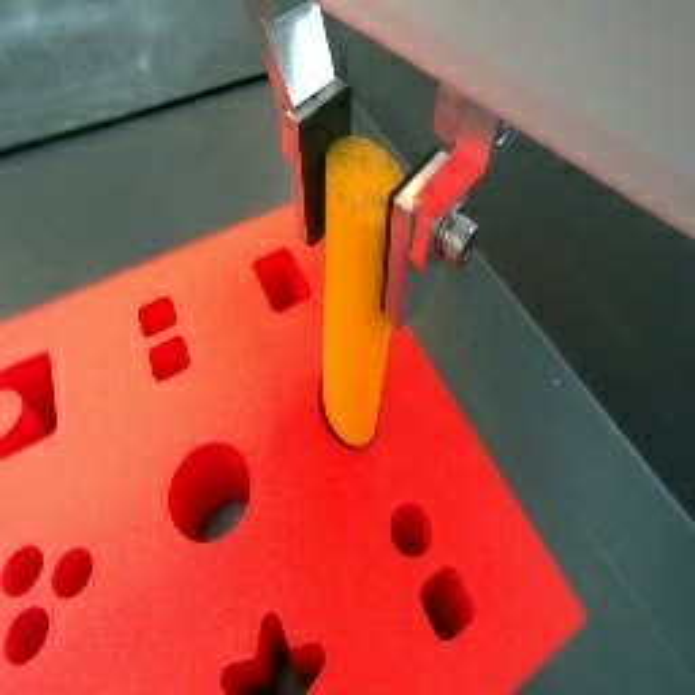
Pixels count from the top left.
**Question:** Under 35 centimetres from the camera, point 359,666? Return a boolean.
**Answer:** true

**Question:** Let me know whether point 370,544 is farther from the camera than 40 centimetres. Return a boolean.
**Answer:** false

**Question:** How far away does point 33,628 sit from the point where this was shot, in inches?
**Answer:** 6.5 inches

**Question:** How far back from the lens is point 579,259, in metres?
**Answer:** 0.270 metres

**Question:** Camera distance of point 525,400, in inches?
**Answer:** 10.7 inches

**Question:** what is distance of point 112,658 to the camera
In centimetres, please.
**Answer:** 15.3 centimetres

